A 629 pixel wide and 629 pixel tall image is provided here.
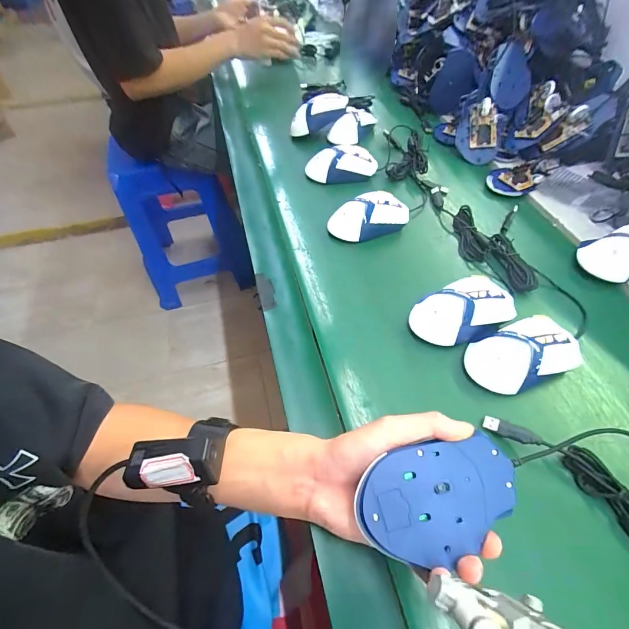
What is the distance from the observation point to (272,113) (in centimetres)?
87.8

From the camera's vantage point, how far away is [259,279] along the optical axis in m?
0.442

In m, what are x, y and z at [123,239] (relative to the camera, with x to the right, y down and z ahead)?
(-0.995, -0.391, 1.710)

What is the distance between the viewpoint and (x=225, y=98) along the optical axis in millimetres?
950

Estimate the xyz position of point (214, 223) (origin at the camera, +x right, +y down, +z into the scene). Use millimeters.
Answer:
(-438, -399, 1440)

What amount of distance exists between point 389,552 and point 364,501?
33mm

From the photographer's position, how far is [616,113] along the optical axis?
0.614 m

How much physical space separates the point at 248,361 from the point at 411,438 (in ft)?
3.442

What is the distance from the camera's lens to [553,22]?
0.654 meters

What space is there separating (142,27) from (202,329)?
933mm

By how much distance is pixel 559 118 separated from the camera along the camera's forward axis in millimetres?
617

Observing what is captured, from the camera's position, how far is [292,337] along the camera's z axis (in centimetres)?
37.9

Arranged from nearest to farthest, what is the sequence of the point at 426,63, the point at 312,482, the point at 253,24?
the point at 312,482 < the point at 426,63 < the point at 253,24

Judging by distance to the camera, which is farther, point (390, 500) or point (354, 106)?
point (354, 106)

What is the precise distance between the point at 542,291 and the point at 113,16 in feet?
3.533

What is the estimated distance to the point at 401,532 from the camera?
217 millimetres

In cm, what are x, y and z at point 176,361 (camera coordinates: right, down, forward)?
(-55.0, 18.7, 131.5)

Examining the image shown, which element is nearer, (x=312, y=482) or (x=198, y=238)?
(x=312, y=482)

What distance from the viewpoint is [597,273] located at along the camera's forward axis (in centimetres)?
44.0

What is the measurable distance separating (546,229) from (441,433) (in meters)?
0.449

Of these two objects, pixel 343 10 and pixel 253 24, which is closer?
pixel 253 24

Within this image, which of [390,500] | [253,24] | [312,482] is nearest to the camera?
[390,500]

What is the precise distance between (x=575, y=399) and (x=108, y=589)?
0.484 metres
